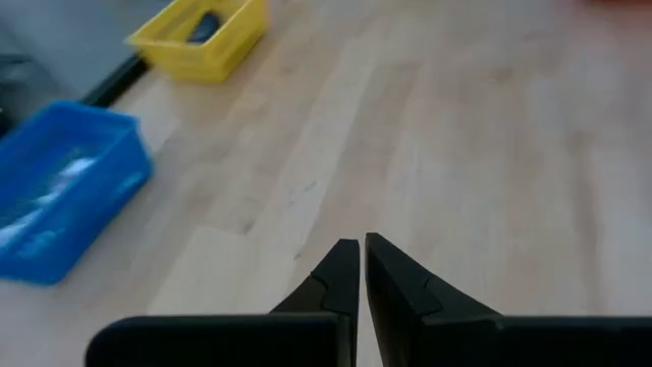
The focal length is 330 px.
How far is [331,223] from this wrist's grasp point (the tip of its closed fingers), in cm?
14.6

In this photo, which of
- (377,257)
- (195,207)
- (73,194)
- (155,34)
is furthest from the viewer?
(155,34)

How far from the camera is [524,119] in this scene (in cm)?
28.8

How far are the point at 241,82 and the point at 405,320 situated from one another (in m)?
0.378

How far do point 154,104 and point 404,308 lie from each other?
16.35 inches

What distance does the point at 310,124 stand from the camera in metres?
0.327

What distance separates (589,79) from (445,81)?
5.08 inches

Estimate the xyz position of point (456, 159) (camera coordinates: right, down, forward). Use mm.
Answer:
(106, -23, 273)

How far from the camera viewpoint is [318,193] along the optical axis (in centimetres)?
27.4

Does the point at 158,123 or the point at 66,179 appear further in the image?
the point at 158,123

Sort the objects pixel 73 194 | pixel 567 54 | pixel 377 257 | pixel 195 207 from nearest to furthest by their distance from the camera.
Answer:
pixel 377 257 < pixel 73 194 < pixel 195 207 < pixel 567 54

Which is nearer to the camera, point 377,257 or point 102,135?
point 377,257

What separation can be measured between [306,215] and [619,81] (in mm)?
311

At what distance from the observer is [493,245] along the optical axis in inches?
8.84

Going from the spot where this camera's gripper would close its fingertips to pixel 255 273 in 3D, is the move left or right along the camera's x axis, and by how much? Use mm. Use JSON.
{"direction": "left", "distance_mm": 64}

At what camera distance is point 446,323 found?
50 mm

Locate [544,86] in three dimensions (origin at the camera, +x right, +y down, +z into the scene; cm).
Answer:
(20.5, -9.6, 31.0)

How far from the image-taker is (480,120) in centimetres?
29.6

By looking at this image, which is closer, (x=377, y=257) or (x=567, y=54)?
(x=377, y=257)

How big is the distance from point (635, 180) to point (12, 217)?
50.4 cm

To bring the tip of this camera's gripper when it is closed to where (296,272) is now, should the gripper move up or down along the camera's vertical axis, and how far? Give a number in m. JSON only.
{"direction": "down", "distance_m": 0.042}

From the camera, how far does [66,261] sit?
0.254 metres

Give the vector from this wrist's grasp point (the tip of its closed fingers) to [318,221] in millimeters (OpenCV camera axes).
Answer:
(-18, 8, 148)

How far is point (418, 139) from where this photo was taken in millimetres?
294

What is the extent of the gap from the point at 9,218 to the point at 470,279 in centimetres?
38.1

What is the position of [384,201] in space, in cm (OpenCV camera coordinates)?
(4.4, 1.1, 26.0)

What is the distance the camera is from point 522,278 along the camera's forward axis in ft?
0.683
